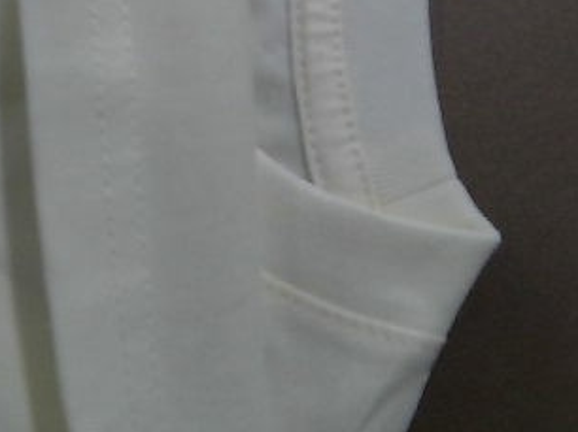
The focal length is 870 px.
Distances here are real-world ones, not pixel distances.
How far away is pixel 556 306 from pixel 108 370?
0.290 ft

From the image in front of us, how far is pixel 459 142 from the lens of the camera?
0.18 meters

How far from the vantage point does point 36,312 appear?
0.529 feet

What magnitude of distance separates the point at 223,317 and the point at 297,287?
15 mm

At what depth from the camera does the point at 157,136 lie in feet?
0.54

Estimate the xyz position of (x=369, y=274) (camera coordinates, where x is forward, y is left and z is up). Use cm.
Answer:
(16.8, -1.5, -1.1)

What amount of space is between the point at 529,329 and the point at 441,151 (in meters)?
0.04

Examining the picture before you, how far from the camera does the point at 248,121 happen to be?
16.6cm

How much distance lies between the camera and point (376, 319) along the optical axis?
0.554 ft

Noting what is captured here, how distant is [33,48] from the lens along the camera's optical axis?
16.3 cm

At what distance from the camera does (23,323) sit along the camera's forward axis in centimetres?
16.1

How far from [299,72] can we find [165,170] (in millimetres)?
32

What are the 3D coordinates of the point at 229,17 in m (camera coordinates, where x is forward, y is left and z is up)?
(0.166, 0.011, 0.038)

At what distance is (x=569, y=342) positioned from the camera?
0.585 feet

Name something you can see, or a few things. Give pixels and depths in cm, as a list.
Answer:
- collar (346,8): 17.0 cm
